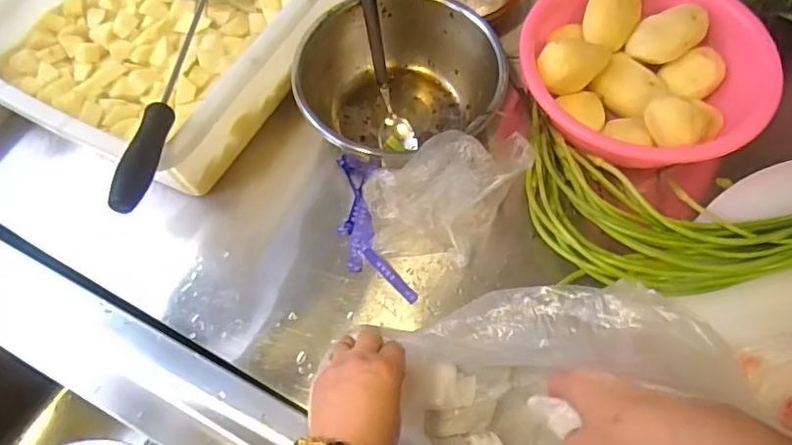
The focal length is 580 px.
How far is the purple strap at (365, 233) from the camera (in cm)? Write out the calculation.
Endpoints: (356, 157), (404, 298)
True size ≈ 15.3 cm
Size in pixels = √((404 - 356)² + (298 - 157)²) = 149 px
Depth = focal length · true size / size in pixels = 580 · 15.3 / 149 = 59.6 cm
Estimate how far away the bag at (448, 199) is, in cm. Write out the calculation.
Endpoints: (364, 186), (510, 186)
True size ≈ 13.4 cm
Size in pixels = 510 - 364 = 146 px
Depth = focal length · true size / size in pixels = 580 · 13.4 / 146 = 53.2 cm
